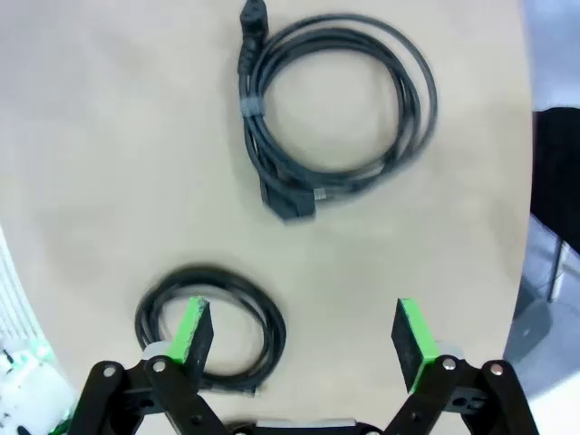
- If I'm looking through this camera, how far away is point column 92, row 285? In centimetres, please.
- 29.4 centimetres
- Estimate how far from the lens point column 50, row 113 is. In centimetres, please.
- 23.7 centimetres
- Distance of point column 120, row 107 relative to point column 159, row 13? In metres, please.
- 0.088 metres
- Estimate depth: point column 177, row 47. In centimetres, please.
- 23.0 centimetres
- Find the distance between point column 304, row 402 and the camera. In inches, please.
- 14.0 inches
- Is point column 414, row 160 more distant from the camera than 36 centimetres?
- no
